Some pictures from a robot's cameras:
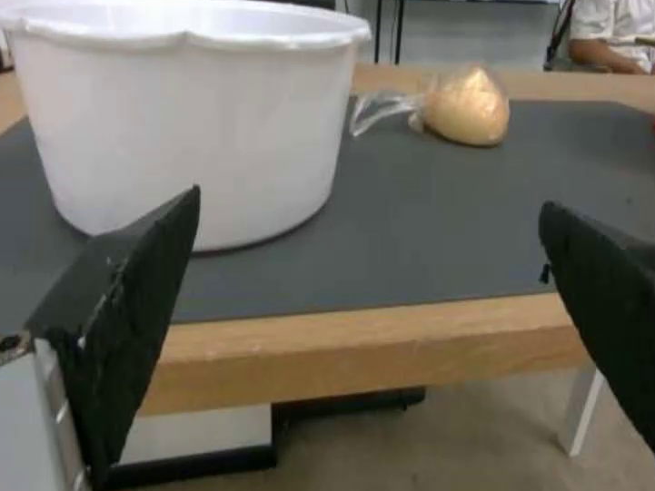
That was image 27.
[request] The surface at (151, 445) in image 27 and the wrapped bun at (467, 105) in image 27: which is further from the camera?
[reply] The surface at (151, 445) in image 27 sits farther back.
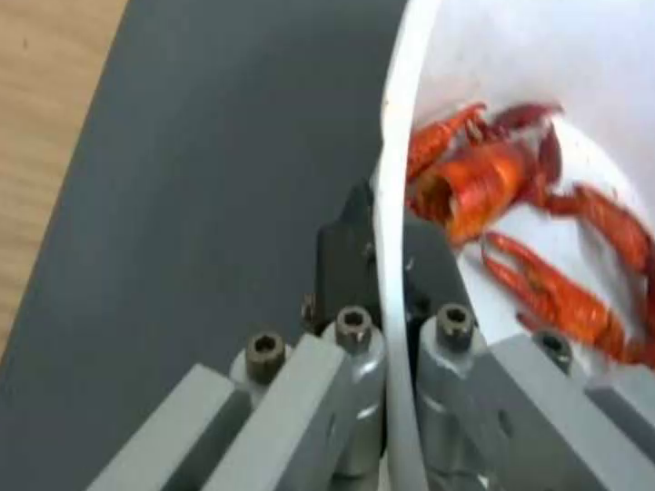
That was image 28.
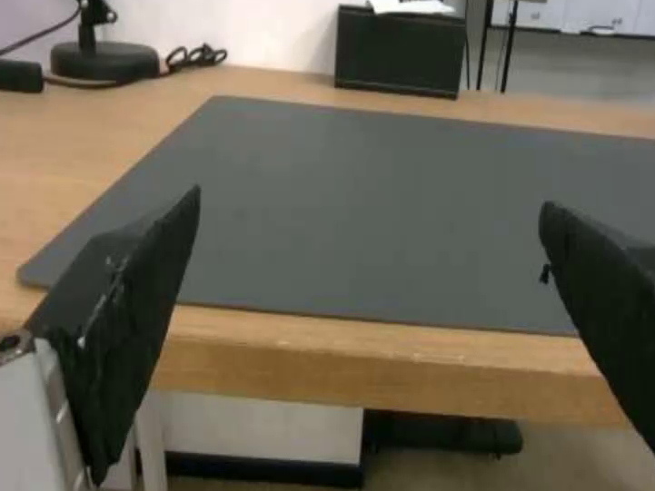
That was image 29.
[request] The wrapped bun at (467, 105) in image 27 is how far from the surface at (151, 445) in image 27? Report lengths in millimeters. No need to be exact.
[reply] The distance is about 953 mm.
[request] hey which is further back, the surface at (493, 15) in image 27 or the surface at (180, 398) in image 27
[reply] Farther: the surface at (493, 15) in image 27
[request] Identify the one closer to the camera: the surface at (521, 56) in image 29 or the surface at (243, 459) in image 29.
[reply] The surface at (243, 459) in image 29 is nearer the lens.
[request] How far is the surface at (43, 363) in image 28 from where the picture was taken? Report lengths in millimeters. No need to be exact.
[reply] Maybe 169 mm.
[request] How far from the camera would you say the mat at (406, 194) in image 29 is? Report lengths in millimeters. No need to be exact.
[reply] Approximately 344 mm.
